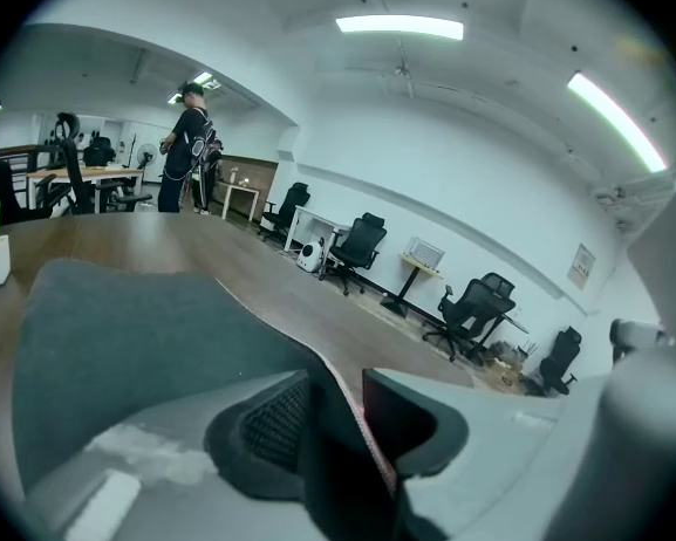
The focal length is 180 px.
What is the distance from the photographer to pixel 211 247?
30.2cm

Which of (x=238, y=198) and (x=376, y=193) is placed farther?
(x=238, y=198)

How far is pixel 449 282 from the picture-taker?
2.249m

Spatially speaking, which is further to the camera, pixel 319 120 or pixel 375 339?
pixel 319 120

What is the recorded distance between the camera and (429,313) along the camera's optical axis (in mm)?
2411

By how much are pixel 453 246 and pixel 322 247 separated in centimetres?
177.6

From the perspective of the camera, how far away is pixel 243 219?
11.427ft

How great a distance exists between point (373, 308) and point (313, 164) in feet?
8.142

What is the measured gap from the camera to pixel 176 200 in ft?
4.141

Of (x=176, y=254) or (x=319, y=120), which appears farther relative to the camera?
(x=319, y=120)

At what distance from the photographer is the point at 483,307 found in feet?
4.563

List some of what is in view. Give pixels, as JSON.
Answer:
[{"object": "person", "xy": [188, 139]}]

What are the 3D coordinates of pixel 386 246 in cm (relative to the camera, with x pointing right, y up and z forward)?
(70.9, 35.8, 256.4)

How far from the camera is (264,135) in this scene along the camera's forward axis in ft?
9.964

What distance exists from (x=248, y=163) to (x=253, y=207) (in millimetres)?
1049

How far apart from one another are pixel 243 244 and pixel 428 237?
244.4 cm

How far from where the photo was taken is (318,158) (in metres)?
2.682

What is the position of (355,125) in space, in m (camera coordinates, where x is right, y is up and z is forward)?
(0.287, 2.242, 2.330)
